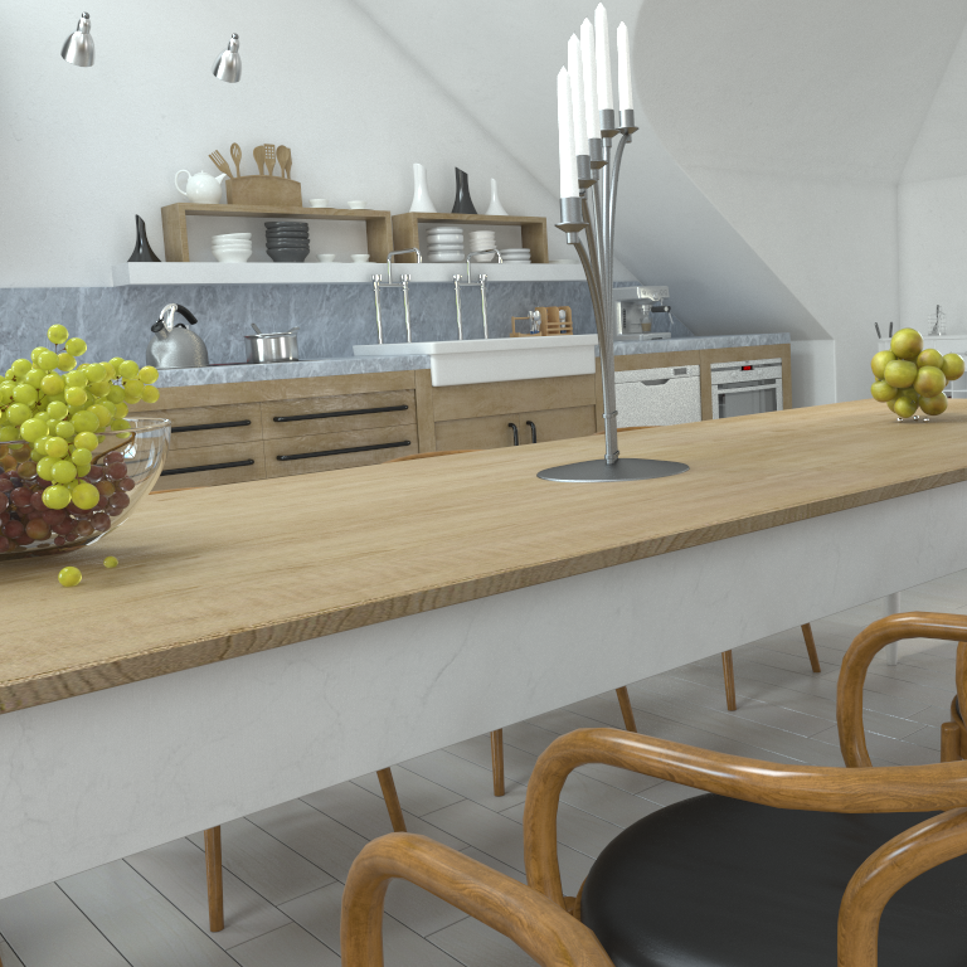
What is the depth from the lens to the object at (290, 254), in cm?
544.3
